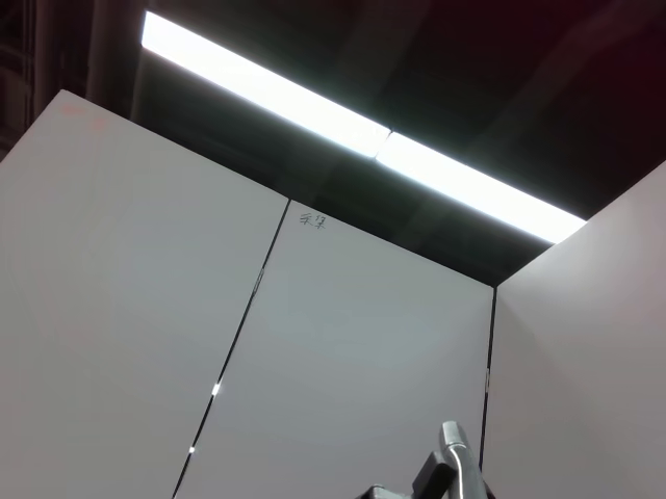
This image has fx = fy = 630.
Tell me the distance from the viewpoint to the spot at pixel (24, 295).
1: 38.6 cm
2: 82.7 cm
2: 82.7 cm
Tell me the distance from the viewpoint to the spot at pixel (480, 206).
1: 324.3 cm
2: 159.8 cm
1: 324.3 cm
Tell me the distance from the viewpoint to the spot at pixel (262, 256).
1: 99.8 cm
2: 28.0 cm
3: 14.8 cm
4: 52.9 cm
1: 99.8 cm
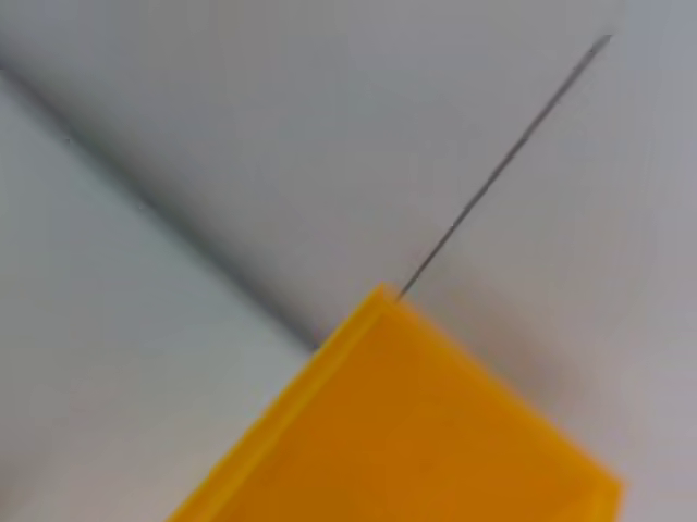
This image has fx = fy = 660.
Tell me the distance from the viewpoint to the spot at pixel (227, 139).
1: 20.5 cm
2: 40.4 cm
2: 40.4 cm
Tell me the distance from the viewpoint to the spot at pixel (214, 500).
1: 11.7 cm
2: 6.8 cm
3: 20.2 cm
3: 20.2 cm
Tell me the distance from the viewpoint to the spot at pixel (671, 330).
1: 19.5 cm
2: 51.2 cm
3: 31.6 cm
3: 31.6 cm
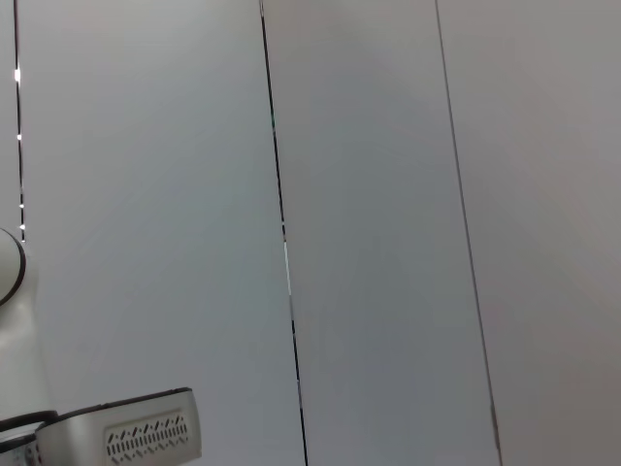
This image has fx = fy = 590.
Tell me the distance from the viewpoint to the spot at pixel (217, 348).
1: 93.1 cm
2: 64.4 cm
1: 93.1 cm
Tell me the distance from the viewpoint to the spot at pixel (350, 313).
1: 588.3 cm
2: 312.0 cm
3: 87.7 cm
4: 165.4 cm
3: 87.7 cm
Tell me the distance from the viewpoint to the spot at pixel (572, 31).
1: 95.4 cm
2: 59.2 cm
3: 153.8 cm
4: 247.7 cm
2: 59.2 cm
